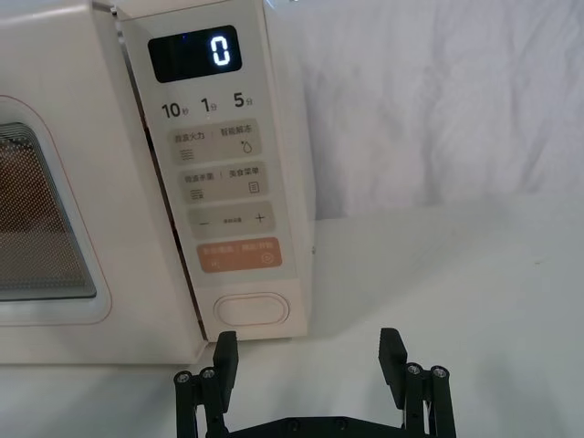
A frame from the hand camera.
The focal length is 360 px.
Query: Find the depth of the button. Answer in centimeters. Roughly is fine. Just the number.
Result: 27
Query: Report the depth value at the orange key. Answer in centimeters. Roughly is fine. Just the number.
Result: 25
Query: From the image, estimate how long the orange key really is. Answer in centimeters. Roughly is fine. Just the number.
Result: 6
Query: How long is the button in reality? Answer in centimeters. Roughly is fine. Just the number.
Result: 6
